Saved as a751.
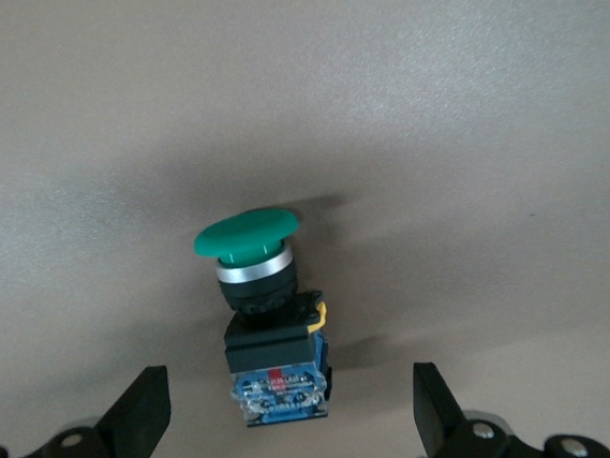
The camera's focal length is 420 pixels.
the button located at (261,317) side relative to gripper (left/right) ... left
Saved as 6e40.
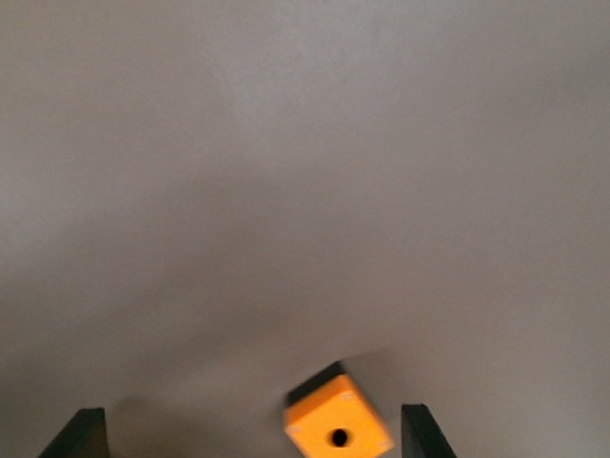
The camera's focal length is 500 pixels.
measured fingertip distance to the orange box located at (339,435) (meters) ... 0.369
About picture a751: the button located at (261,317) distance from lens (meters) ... 0.154
